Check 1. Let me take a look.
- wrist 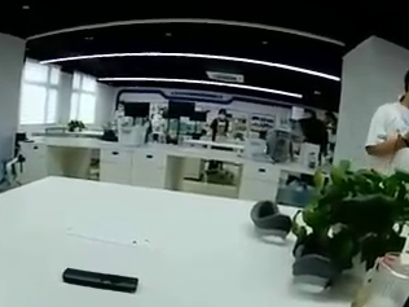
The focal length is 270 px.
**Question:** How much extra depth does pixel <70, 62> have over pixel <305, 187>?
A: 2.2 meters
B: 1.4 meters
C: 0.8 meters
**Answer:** B

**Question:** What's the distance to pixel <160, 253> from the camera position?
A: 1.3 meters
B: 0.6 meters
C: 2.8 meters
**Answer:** B

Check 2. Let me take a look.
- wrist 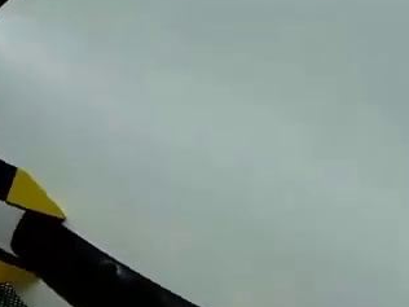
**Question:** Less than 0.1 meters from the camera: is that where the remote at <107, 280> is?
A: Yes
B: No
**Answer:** B

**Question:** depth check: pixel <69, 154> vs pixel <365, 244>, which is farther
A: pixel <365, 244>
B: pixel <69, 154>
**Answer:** B

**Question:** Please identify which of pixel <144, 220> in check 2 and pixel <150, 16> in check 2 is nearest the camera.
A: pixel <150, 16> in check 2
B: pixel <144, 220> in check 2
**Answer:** B

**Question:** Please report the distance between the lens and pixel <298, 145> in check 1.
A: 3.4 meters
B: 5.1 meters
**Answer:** A

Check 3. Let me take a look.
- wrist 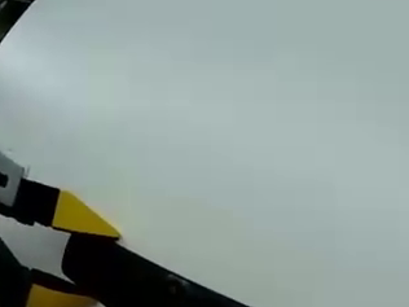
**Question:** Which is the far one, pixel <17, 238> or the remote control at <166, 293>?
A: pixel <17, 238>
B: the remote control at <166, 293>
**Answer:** A

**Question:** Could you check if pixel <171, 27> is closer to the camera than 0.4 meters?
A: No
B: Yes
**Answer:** B

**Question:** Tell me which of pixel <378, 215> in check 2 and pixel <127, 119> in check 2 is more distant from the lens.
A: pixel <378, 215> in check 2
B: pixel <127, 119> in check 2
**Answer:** B

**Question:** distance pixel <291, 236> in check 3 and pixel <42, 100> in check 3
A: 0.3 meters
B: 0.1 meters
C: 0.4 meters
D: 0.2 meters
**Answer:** A

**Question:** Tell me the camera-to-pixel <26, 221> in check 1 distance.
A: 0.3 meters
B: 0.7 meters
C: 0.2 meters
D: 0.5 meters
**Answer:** B

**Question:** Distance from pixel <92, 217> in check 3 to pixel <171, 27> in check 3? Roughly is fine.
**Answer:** 0.2 meters

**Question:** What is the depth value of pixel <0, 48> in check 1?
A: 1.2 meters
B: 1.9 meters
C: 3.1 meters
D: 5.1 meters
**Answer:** C

